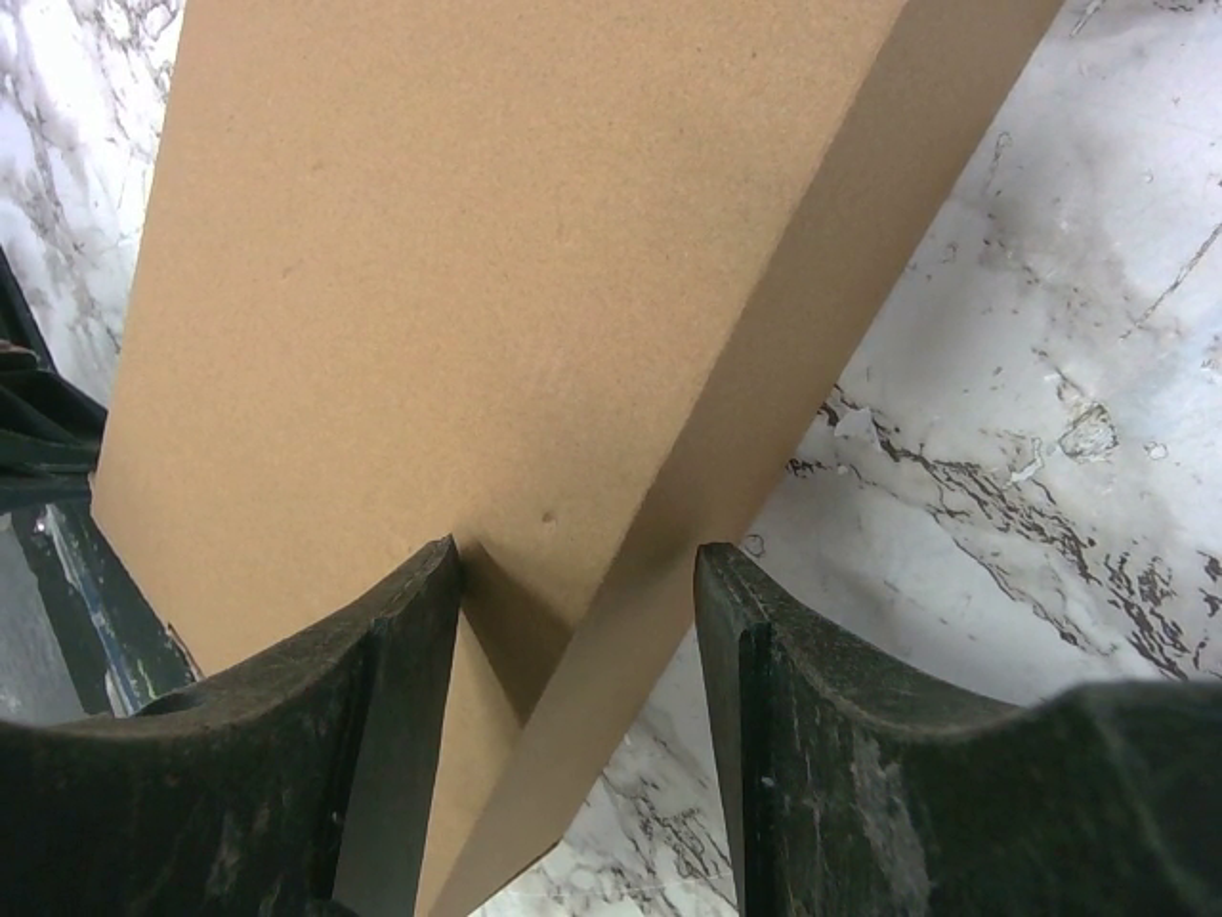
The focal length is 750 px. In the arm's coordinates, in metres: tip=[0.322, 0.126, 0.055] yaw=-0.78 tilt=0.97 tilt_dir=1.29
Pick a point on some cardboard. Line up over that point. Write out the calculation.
Cardboard: at (510, 276)
Where the gripper would land: (580, 554)
Gap right in the image: about -0.003 m
Gap up in the image: about 0.053 m
Image right, in the arm's axes = (cos(yaw), sin(yaw)) = (cos(-0.78), sin(-0.78)) = (0.711, -0.703)
Image up, in the arm's axes = (-sin(yaw), cos(yaw)) = (0.703, 0.711)
Move = gap right * image right + gap up * image up = -0.003 * (0.711, -0.703) + 0.053 * (0.703, 0.711) = (0.035, 0.040) m
New position = tip + move = (0.322, 0.126) + (0.035, 0.040) = (0.357, 0.166) m
Length of the move = sqrt(0.035^2 + 0.040^2) = 0.053 m
Lined up to begin with (within 0.02 m)? 0.053 >= 0.02, so no
